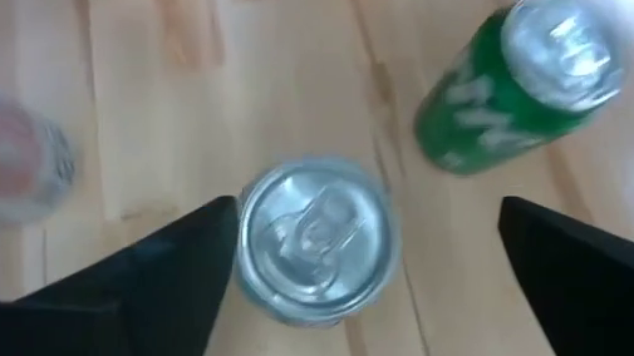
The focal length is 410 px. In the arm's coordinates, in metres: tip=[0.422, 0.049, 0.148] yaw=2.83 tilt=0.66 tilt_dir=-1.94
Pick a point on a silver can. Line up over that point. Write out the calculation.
Silver can: pixel (319, 246)
Where the gripper would land: (365, 230)
Offset right in the image ≈ -0.016 m
Offset up in the image ≈ -0.006 m
Image right, in the arm's axes = (cos(yaw), sin(yaw)) = (cos(2.83), sin(2.83)) = (-0.952, 0.307)
Image up, in the arm's axes = (-sin(yaw), cos(yaw)) = (-0.307, -0.952)
Move = offset right * image right + offset up * image up = -0.016 * (-0.952, 0.307) + (-0.006) * (-0.307, -0.952) = (0.017, 0.001) m
New position = tip + move = (0.422, 0.049) + (0.017, 0.001) = (0.439, 0.050) m
Length of the move = sqrt(0.017^2 + 0.001^2) = 0.017 m
Lined up to begin with (within 0.02 m)? 0.017 < 0.02, so yes
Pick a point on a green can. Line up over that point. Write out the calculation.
Green can: pixel (527, 83)
Where the gripper would land: (365, 230)
Offset right in the image ≈ 0.067 m
Offset up in the image ≈ 0.058 m
Image right, in the arm's axes = (cos(yaw), sin(yaw)) = (cos(2.83), sin(2.83)) = (-0.952, 0.307)
Image up, in the arm's axes = (-sin(yaw), cos(yaw)) = (-0.307, -0.952)
Move = offset right * image right + offset up * image up = 0.067 * (-0.952, 0.307) + 0.058 * (-0.307, -0.952) = (-0.082, -0.035) m
New position = tip + move = (0.422, 0.049) + (-0.082, -0.035) = (0.340, 0.014) m
Length of the move = sqrt((-0.082)^2 + (-0.035)^2) = 0.089 m
Lined up to begin with (within 0.02 m)? 0.089 >= 0.02, so no
